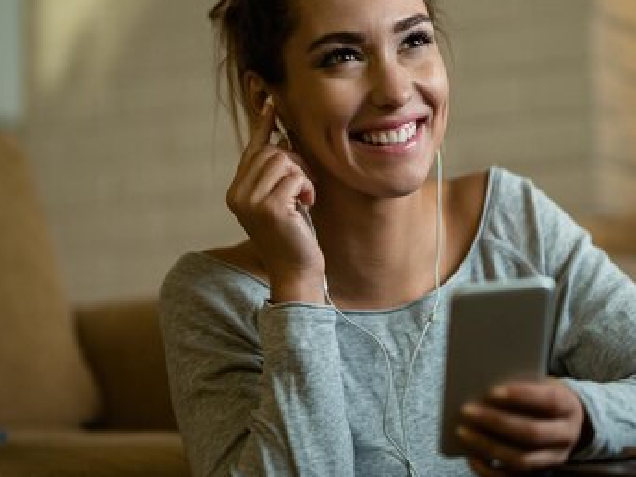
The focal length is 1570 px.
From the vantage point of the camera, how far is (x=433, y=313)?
150 cm

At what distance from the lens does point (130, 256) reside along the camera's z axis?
400 centimetres

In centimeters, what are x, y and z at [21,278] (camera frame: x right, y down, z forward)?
(-44, 6, 238)

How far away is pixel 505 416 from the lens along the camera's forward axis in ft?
3.42

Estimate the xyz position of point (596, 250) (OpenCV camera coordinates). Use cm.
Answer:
(28, 1, 154)

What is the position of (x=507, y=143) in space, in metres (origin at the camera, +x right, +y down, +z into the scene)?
(0.41, -0.20, 3.34)

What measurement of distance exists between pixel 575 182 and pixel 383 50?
1.78 m

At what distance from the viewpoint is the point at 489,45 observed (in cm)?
337

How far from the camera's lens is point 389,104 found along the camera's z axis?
1.48 metres

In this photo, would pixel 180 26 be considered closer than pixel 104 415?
No

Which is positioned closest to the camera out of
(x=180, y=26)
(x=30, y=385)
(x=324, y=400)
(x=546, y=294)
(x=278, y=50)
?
(x=546, y=294)

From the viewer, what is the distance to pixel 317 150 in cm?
155

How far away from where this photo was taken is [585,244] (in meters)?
1.54

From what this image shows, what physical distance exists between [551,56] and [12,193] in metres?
1.31

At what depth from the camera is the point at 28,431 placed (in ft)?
7.23

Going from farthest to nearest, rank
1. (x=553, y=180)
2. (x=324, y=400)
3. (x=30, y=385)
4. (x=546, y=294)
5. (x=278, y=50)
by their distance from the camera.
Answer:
(x=553, y=180) > (x=30, y=385) > (x=278, y=50) > (x=324, y=400) > (x=546, y=294)

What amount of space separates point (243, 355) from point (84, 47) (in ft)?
9.38

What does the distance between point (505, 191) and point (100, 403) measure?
103 centimetres

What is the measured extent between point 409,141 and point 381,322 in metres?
0.18

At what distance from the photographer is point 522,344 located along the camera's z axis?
104 centimetres

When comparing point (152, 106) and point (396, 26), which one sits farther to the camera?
point (152, 106)

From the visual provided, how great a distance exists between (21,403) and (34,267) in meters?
0.23

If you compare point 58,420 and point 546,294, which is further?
point 58,420
